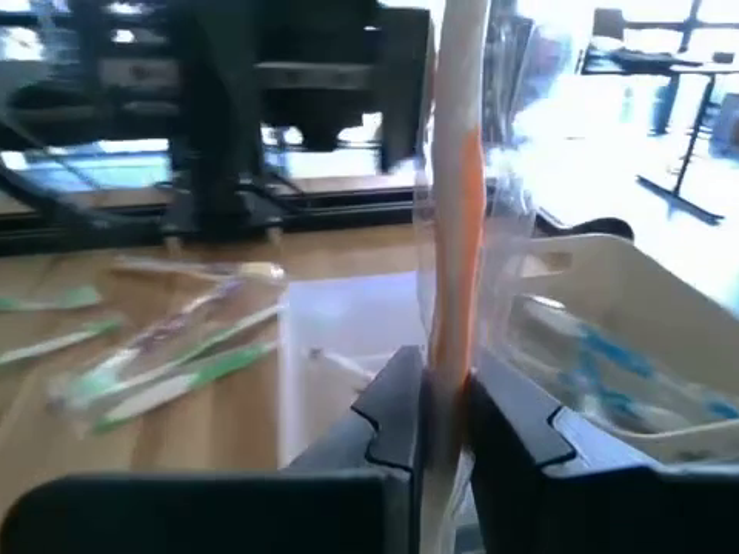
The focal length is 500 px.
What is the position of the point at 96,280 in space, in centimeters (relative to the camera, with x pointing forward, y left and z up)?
(48.7, 26.0, -0.4)

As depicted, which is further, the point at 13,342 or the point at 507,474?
the point at 13,342

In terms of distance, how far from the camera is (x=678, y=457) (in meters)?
0.221

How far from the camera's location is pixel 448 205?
0.273 feet

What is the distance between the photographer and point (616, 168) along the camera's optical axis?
3.361 meters

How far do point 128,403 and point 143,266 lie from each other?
0.633 ft

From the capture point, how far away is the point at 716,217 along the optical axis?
2622mm

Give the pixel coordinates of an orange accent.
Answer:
(471, 194)

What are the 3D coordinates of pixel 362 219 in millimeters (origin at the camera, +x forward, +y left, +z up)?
(594, 7, 69)

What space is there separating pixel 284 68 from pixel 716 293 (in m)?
2.324

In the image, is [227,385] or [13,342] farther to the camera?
[13,342]

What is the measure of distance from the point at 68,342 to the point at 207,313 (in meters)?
0.105

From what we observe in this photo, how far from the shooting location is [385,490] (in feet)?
0.112

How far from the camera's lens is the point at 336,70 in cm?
20.9

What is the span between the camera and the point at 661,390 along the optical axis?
0.301 meters

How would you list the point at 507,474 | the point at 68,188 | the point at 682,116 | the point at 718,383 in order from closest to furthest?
the point at 507,474, the point at 718,383, the point at 68,188, the point at 682,116

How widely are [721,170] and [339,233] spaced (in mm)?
3718

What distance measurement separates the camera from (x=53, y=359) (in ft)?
1.279
